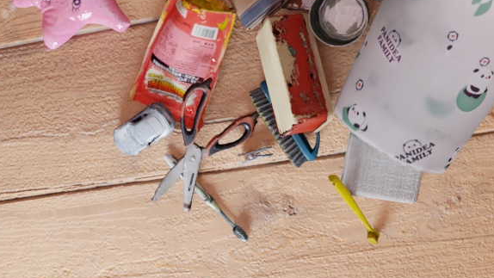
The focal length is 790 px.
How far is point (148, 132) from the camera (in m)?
1.222
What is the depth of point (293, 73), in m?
1.109
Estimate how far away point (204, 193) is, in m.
1.252
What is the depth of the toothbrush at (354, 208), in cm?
116.4
